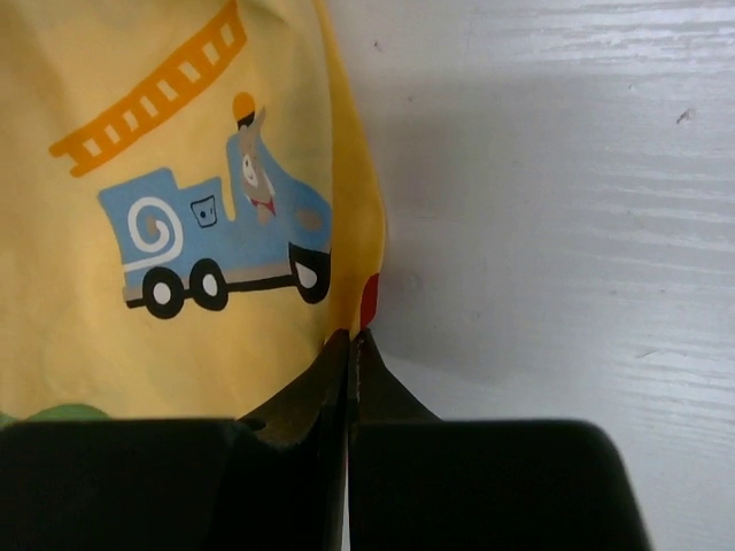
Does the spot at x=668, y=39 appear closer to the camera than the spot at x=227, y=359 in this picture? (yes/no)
yes

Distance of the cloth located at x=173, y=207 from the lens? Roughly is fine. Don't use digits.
fifteen centimetres

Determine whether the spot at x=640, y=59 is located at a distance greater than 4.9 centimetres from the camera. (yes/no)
yes

